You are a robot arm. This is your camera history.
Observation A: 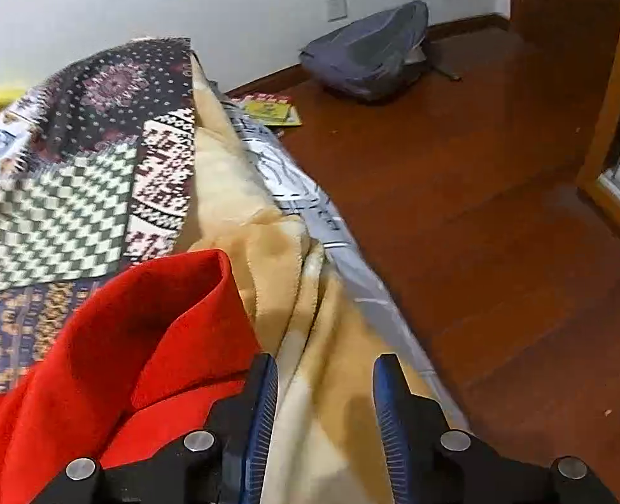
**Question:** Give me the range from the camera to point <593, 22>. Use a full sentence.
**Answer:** The image puts point <593, 22> at a depth of 978 mm.

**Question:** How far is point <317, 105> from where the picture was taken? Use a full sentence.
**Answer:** As far as I can tell, point <317, 105> is 1278 mm from the camera.

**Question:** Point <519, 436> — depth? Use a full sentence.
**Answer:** Along the camera's viewing axis, point <519, 436> is 590 mm out.

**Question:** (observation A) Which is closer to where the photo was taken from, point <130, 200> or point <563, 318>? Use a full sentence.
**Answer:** Looking at point <130, 200> and point <563, 318>, the camera sits closer to point <130, 200>.

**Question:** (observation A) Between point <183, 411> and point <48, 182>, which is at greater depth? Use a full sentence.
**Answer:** In terms of distance to the camera, between point <183, 411> and point <48, 182> the larger belongs to point <48, 182>.

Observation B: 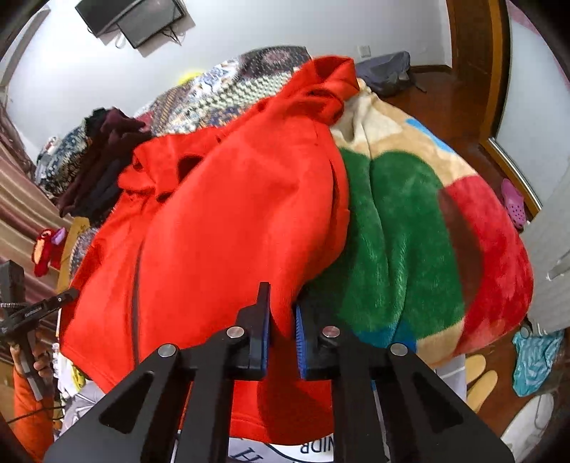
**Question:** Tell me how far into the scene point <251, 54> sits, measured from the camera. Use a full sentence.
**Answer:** Point <251, 54> lies at roughly 588 mm from the camera.

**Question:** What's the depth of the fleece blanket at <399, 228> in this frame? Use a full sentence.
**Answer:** In camera coordinates, the fleece blanket at <399, 228> has a depth of 134 mm.

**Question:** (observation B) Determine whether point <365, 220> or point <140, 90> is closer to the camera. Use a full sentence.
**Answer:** Between point <140, 90> and point <365, 220>, the nearer to the camera turns out to be point <365, 220>.

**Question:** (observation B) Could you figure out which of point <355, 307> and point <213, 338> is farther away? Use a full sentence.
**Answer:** Of point <355, 307> and point <213, 338>, the one farther from the camera is point <355, 307>.

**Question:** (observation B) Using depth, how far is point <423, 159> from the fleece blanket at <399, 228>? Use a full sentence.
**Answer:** Point <423, 159> and the fleece blanket at <399, 228> are 104 mm apart.

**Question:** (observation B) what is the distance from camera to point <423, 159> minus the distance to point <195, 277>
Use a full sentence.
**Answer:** Taking point <195, 277> as the reference, point <423, 159> is farther away by 39 mm.

